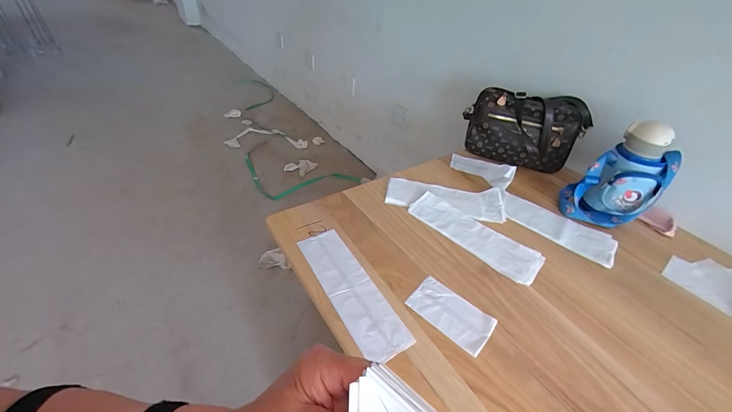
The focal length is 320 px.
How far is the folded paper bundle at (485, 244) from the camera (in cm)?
63.0
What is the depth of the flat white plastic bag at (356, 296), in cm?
51.1
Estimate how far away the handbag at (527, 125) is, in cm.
81.2
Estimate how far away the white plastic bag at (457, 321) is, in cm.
49.6
